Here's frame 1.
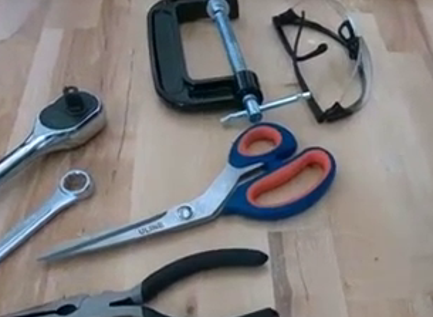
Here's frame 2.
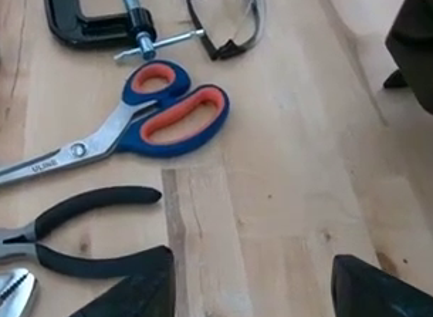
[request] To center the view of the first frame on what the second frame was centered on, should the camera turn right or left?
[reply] right
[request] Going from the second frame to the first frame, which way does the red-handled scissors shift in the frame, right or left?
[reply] right
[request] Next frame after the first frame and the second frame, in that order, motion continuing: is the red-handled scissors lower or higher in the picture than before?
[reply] higher
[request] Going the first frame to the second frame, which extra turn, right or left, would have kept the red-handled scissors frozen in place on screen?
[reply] left
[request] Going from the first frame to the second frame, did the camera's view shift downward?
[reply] yes
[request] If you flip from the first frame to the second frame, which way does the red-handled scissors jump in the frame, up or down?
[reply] up
